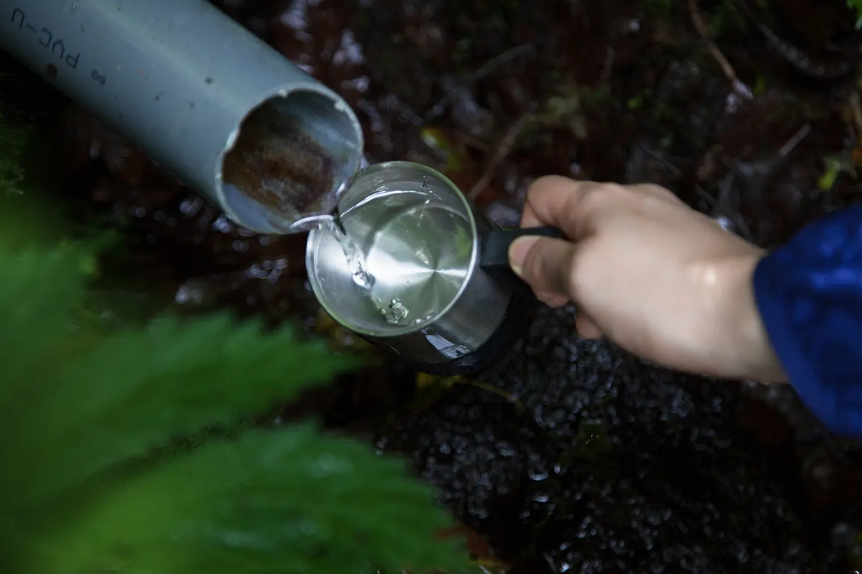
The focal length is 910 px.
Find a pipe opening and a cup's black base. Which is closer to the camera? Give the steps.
Pipe opening: pixel (290, 160), depth: about 37.0 cm
Cup's black base: pixel (492, 342), depth: about 44.4 cm
Depths: 37.0 < 44.4
Closer: pipe opening
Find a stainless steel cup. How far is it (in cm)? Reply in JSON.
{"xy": [419, 270], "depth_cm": 44.8}
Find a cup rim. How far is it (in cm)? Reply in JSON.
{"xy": [407, 327], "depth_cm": 39.6}
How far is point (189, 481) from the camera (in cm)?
27.8
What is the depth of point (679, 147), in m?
0.532
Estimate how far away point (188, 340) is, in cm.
28.1
